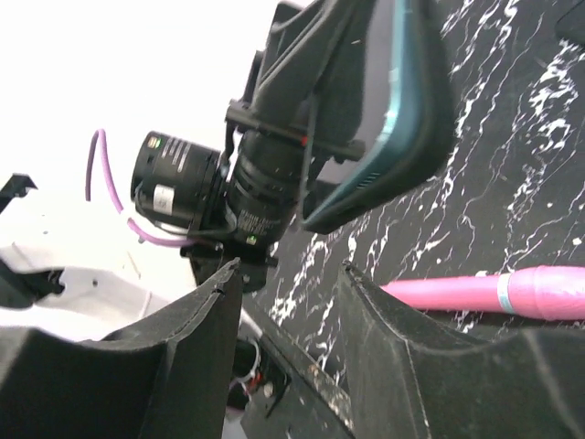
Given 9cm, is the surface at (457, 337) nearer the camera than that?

yes

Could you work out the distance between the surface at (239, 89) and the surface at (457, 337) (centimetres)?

81.2cm

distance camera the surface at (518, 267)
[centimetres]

35.1cm

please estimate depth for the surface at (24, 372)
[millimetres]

33mm

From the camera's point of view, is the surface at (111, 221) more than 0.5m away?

no

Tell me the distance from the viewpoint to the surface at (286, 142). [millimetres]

193mm

